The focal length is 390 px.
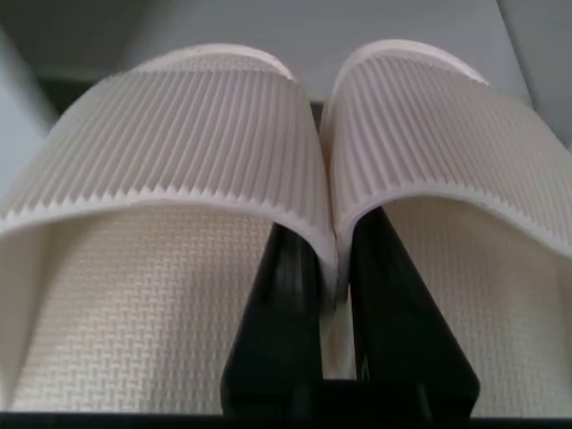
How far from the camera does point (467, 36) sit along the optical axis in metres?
0.327

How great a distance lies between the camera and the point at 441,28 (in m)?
0.339

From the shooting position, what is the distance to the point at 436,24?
13.41 inches

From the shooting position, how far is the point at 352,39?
0.342 meters

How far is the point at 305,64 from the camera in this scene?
1.071ft

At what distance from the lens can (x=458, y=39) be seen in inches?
13.16
